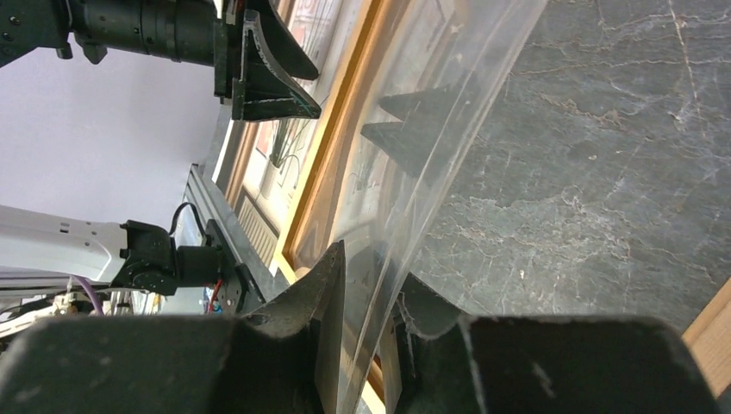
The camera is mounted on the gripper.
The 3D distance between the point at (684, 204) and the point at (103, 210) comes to 0.892 m.
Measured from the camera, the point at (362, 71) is 0.356 m away.
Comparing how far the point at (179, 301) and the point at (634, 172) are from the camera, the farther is the point at (179, 301).
